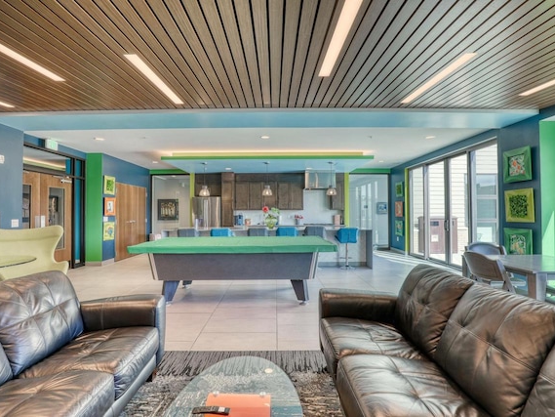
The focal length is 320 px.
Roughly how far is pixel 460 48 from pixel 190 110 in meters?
3.18

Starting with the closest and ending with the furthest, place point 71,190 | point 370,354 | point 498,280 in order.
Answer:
1. point 370,354
2. point 498,280
3. point 71,190

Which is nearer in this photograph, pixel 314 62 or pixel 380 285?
pixel 314 62

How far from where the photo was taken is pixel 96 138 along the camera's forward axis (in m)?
6.07

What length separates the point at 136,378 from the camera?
189cm

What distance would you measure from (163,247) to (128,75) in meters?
2.01

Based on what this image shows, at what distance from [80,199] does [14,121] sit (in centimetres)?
314

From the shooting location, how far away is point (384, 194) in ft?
35.2

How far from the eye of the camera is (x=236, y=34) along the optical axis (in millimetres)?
2538

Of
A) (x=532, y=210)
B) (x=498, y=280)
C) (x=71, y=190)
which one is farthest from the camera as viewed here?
(x=71, y=190)

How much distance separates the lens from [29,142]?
18.9 ft

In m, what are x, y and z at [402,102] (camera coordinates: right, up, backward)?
(1.62, 1.39, -4.19)

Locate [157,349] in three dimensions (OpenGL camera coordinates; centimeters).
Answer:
(-87, -102, -229)

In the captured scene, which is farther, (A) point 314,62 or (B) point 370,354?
(A) point 314,62

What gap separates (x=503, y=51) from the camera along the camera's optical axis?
288 cm

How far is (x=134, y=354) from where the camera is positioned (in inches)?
74.9

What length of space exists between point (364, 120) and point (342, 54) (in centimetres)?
198

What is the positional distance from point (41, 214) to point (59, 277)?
16.9ft

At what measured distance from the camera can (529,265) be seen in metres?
3.05

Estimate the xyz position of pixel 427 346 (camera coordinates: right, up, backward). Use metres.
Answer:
(0.91, -0.84, -1.96)

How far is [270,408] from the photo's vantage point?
59.3 inches

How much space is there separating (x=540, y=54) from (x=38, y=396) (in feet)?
14.4
